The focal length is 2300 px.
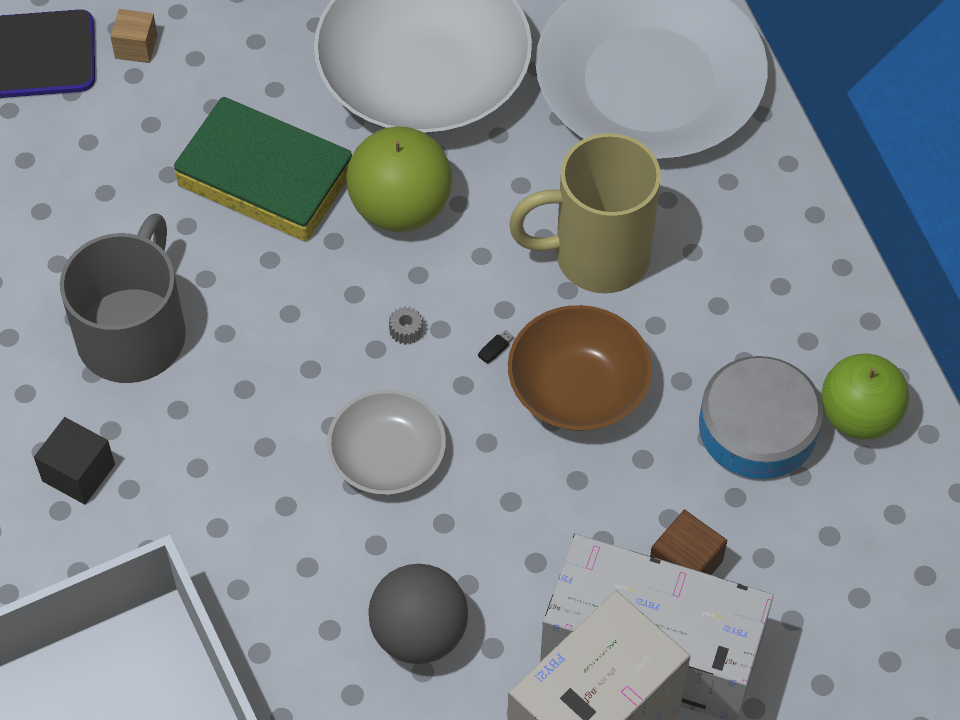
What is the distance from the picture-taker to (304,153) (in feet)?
5.683

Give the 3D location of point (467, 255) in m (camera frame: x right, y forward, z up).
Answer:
(-0.009, 1.718, 0.078)

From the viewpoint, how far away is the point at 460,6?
181.9 centimetres

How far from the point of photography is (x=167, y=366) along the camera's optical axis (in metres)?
1.667

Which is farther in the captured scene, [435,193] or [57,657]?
[435,193]

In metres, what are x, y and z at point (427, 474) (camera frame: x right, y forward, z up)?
(-0.037, 1.605, -0.080)

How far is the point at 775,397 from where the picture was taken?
1618mm

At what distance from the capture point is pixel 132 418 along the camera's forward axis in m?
1.648

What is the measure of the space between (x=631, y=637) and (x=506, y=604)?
19.9 cm

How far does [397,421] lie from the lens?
5.387ft

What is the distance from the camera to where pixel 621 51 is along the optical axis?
1.810 m

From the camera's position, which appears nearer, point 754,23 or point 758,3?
point 754,23

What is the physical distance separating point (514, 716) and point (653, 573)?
16.7 centimetres

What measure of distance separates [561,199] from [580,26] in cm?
22.7

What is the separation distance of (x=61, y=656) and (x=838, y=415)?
0.560 metres

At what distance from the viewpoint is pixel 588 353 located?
5.482ft

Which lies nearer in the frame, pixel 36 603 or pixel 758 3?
pixel 36 603
